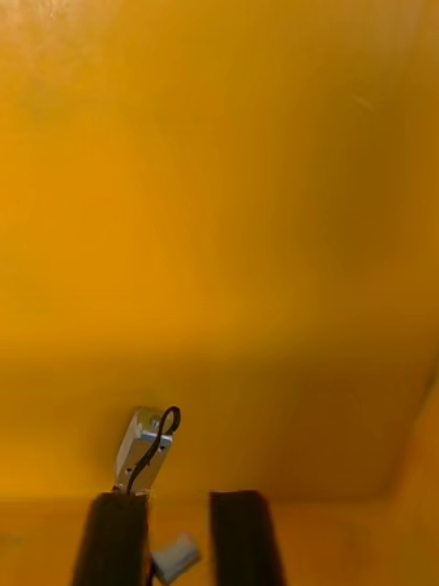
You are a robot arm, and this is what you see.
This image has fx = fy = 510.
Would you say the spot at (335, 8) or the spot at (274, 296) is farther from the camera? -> the spot at (274, 296)
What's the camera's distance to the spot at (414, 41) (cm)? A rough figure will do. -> roughly 11 cm
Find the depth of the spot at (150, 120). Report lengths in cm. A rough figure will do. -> roughly 11 cm
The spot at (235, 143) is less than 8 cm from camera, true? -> no
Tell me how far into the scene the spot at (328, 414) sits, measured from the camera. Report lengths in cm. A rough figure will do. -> roughly 16 cm
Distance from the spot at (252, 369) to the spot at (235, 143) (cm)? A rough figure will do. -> roughly 6 cm
